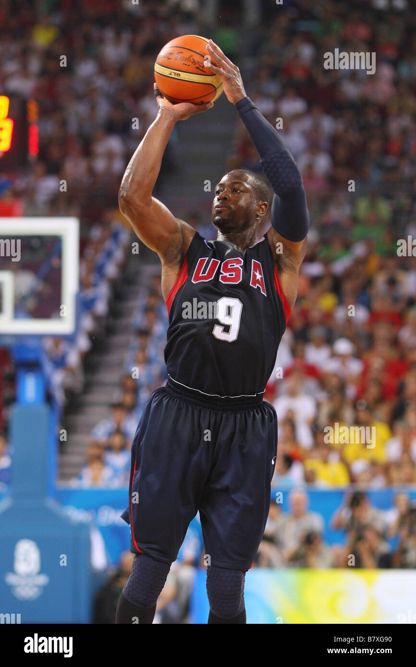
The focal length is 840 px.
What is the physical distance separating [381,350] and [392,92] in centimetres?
464

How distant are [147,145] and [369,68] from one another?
912cm

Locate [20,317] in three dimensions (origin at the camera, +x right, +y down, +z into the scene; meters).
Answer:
(-1.30, -0.11, 5.86)

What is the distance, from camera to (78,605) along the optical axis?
579cm

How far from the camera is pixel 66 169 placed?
439 inches

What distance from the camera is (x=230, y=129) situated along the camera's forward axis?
38.8ft

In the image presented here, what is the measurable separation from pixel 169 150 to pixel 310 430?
196 inches

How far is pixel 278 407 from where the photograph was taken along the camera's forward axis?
7.88m

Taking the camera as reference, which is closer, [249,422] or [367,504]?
[249,422]

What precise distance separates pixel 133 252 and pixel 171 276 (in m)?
6.13

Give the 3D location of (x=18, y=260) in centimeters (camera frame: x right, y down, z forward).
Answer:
(-137, -53, 605)

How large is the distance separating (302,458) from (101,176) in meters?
5.42

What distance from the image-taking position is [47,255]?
6.04m

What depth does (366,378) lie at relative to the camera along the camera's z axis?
26.8ft

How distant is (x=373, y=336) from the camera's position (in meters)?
8.65

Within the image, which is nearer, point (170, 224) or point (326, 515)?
point (170, 224)

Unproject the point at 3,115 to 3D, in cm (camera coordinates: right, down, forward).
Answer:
(-132, -140, 540)

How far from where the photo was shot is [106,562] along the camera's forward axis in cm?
635

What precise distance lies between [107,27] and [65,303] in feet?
27.9

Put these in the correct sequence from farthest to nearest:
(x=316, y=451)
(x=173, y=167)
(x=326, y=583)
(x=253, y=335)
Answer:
1. (x=173, y=167)
2. (x=316, y=451)
3. (x=326, y=583)
4. (x=253, y=335)

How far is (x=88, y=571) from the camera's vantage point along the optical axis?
5.83 metres

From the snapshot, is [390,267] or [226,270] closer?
[226,270]

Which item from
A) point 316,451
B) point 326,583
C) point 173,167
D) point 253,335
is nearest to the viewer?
point 253,335
